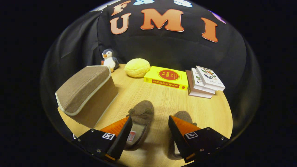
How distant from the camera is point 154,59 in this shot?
0.665 metres

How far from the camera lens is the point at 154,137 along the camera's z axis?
8.52 inches

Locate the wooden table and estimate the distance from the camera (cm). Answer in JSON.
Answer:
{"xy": [167, 102], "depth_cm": 35.0}

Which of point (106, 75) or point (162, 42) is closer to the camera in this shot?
point (106, 75)

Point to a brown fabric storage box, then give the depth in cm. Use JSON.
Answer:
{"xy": [87, 93], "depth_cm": 18.8}

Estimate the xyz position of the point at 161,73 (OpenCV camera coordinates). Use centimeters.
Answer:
(7.1, -10.2, 50.0)

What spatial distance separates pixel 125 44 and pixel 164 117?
0.804m

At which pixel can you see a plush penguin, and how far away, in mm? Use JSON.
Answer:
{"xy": [109, 59], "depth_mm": 521}

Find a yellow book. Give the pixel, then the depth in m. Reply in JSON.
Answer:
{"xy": [167, 77], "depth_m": 0.453}

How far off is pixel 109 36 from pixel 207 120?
3.992 feet

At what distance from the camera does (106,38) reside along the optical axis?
63.8cm

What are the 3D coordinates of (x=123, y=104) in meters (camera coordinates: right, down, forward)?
(-0.131, 0.100, 0.345)

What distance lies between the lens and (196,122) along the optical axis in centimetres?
25.0

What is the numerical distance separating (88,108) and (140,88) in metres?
0.303

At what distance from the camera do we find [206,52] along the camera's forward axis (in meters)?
0.434

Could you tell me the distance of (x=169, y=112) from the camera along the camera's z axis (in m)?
0.305

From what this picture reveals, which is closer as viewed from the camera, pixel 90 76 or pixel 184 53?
pixel 90 76

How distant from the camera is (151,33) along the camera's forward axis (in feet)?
1.607

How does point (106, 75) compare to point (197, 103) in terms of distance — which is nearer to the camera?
point (106, 75)

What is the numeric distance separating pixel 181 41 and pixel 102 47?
94.0cm

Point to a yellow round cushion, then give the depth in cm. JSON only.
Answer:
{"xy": [137, 67], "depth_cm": 45.8}

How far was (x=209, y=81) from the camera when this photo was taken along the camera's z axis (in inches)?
13.27
